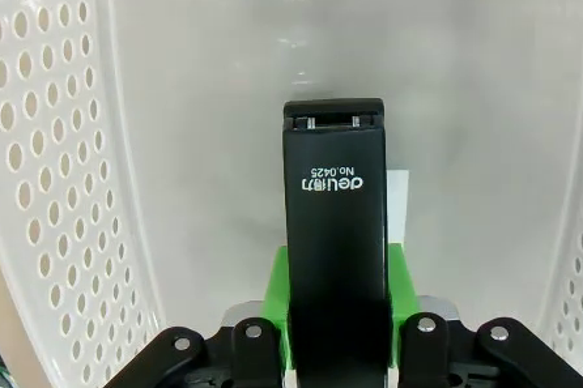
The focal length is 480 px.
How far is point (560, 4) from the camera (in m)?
0.160
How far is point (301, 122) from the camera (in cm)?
12.5
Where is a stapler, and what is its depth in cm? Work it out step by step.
Location: (333, 264)
Endpoints: (287, 266), (388, 263)
Size in the image = √((388 - 287)² + (266 - 263)²) = 101 px
Real size ≈ 2.6 cm
Distance from the camera = focal length × real size / size in the image = 480 × 2.6 / 101 = 12.4 cm
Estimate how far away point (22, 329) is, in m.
0.216
